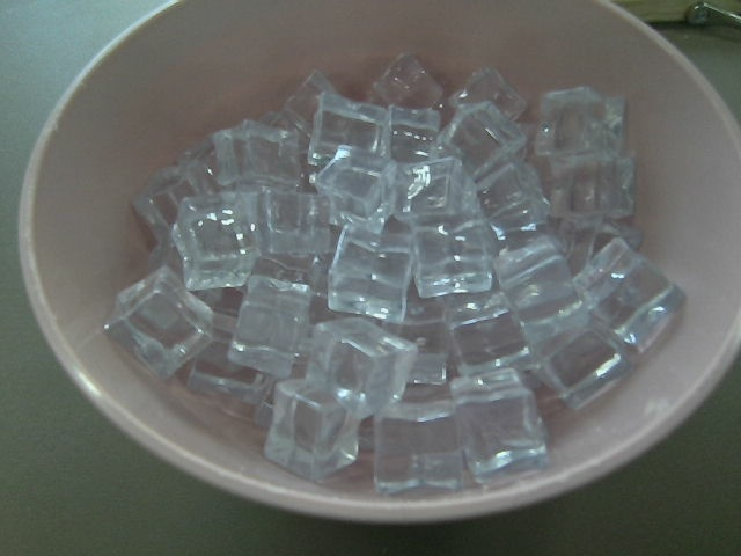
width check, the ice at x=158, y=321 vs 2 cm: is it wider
Yes
